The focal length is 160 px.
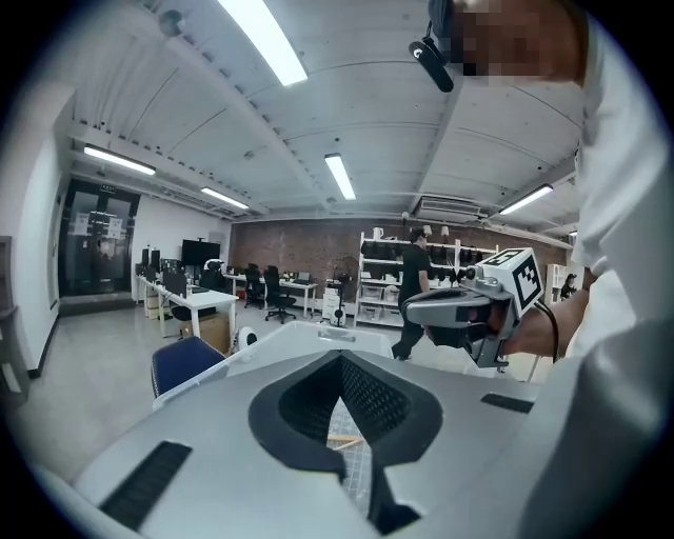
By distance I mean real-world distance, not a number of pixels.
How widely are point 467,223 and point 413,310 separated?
4476mm

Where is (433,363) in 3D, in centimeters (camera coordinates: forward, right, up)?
(195.6, 142.5, -136.1)

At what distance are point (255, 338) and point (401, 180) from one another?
3.40 meters

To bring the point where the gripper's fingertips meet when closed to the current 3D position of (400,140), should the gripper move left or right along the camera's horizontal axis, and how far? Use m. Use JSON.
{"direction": "right", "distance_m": 0.807}

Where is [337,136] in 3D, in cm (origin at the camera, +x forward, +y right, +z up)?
(168.0, 1.1, 173.2)

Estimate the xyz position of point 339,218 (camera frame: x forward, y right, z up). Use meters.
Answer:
(4.081, 0.078, 1.405)

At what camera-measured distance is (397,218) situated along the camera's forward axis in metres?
3.64

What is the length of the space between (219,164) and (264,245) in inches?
105.34

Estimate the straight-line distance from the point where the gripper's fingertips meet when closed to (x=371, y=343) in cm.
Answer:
60.4

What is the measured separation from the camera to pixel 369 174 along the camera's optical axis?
251.2cm

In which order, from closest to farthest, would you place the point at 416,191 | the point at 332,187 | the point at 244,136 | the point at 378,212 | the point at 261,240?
the point at 244,136
the point at 416,191
the point at 332,187
the point at 378,212
the point at 261,240

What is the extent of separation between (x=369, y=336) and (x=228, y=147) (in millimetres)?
3020

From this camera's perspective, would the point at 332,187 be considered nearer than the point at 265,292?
Yes

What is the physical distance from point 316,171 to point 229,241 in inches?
161.62

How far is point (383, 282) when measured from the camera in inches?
130.14

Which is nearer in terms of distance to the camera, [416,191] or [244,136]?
[244,136]

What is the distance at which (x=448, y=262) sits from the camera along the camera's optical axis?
2.88 metres

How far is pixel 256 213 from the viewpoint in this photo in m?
4.54

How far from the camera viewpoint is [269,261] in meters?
4.54

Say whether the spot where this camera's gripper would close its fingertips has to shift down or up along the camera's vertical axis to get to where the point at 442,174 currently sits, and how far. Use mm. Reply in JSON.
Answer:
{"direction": "up", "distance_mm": 1667}

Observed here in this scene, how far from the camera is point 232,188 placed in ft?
10.38

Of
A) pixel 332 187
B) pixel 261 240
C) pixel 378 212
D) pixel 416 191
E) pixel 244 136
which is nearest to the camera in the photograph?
pixel 244 136

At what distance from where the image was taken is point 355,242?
3.97m

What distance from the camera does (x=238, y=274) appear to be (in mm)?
4644

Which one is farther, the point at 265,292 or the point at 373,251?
the point at 265,292

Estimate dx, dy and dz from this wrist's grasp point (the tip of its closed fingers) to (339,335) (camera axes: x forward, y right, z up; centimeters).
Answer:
(56.4, 0.5, -22.7)

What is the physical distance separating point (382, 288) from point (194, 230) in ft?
17.19
